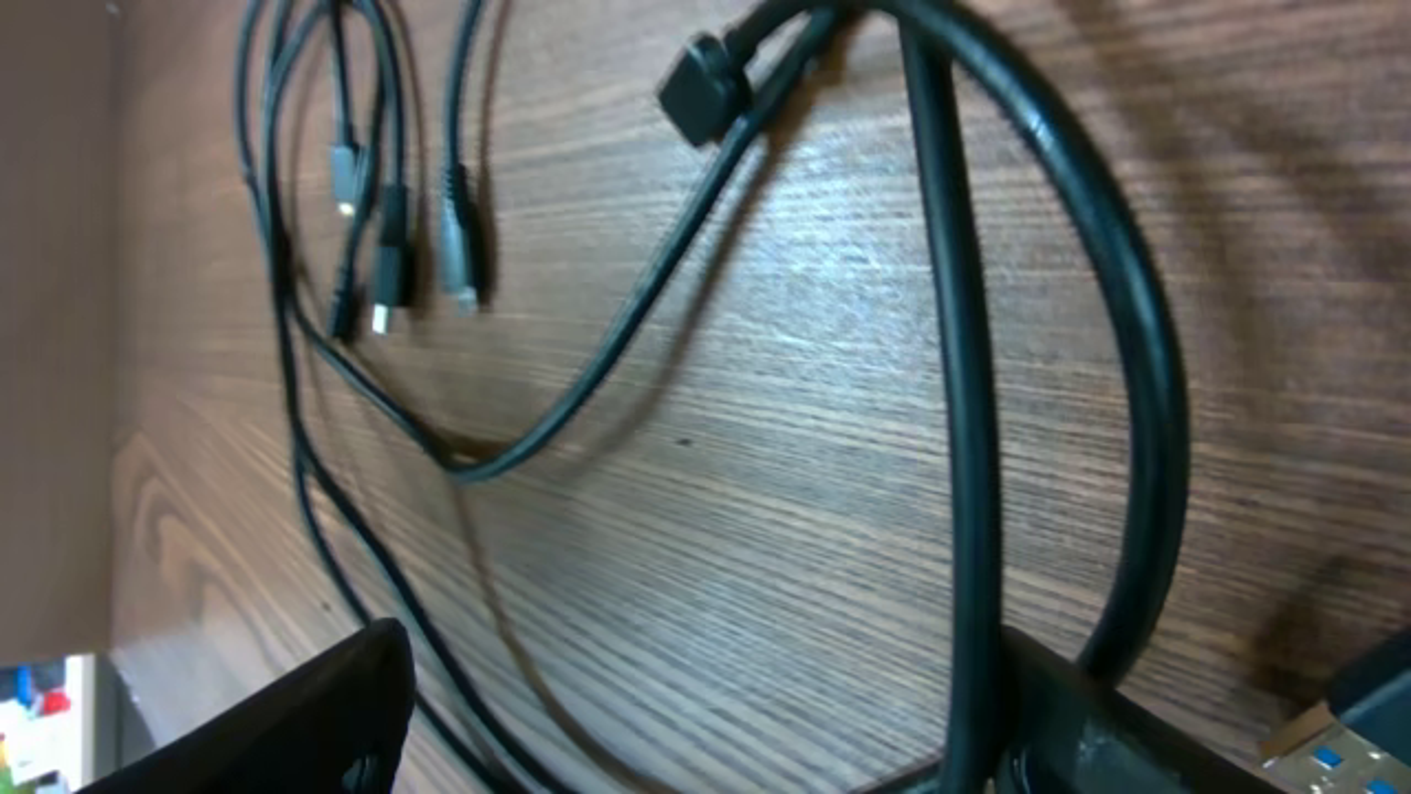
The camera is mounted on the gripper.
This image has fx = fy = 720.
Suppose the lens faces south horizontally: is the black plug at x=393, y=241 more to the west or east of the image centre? east
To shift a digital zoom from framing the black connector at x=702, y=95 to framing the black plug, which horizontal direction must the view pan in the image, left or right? left
